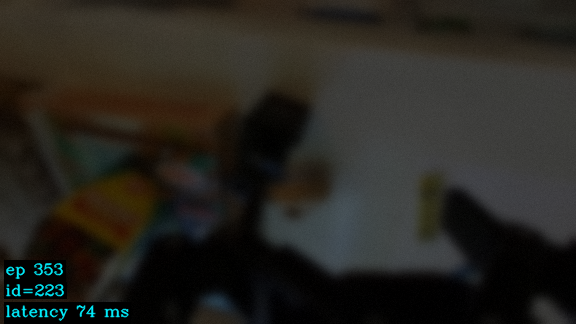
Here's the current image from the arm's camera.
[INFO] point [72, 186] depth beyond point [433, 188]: 9.3 centimetres
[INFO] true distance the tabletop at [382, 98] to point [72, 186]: 39.8 centimetres
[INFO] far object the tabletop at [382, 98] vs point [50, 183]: Point [50, 183]
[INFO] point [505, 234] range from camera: 11.5 centimetres
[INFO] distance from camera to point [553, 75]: 25.8 centimetres
